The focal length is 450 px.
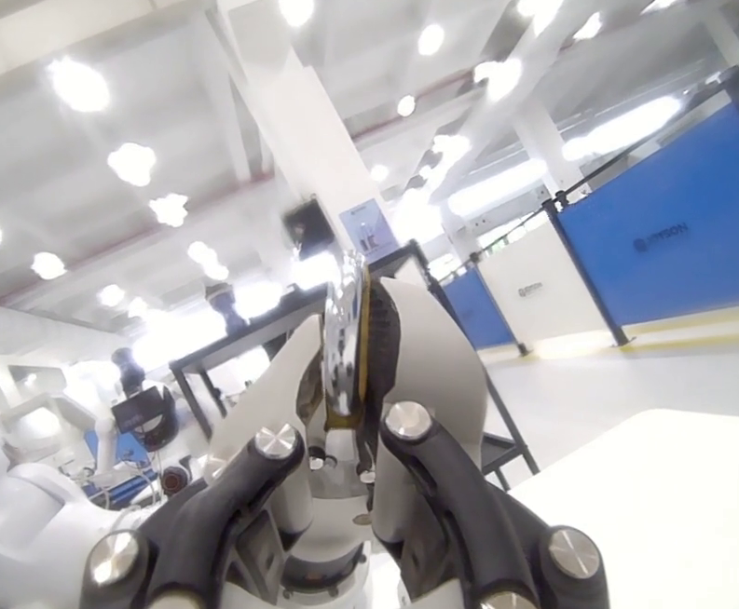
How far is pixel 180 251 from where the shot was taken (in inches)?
243.38

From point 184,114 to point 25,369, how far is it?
4.02 m

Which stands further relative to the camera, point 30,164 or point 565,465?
point 30,164

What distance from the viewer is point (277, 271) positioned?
619.9 cm

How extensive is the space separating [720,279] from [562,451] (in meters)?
1.23

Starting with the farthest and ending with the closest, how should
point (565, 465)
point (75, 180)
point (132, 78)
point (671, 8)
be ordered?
point (671, 8), point (75, 180), point (132, 78), point (565, 465)

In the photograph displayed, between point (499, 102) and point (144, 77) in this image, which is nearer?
point (144, 77)

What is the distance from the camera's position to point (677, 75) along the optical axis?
5.93m

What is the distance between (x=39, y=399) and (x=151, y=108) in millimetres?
3473

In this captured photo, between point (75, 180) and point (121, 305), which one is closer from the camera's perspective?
point (75, 180)

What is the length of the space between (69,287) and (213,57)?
143.00 inches

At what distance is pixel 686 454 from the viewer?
0.49 meters

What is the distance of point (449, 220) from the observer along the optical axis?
19.997 feet

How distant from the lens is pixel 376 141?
6.01m

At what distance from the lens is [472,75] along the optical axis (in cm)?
584.5

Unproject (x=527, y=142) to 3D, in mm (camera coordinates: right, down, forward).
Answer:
(2131, -2183, 6115)

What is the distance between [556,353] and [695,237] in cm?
150.7

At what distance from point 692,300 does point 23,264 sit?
655.2 cm

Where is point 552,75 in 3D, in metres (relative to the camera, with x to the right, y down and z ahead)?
(2.397, -2.999, 5.955)

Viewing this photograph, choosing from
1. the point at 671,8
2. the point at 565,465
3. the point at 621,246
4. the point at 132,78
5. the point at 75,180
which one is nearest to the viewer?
the point at 565,465

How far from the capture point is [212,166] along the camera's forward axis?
5.41 metres

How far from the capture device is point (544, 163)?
6012 mm

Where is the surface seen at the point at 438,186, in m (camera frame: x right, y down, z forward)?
(0.955, -1.625, 6.290)
